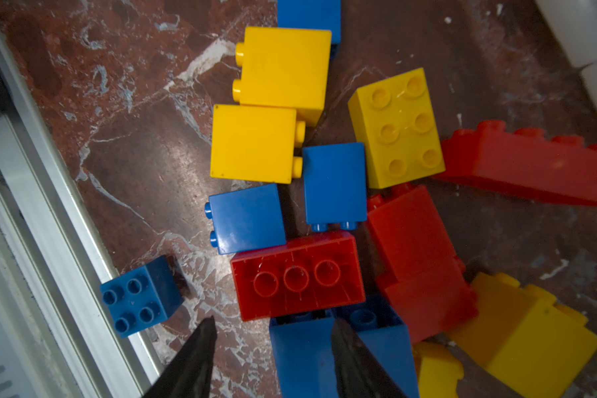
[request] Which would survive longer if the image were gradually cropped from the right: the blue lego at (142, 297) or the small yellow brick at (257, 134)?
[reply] the blue lego
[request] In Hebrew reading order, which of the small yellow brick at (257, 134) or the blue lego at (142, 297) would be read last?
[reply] the blue lego
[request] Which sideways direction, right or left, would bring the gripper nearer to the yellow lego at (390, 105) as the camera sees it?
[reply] right
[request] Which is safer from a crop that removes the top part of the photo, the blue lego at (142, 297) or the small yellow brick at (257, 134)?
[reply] the blue lego
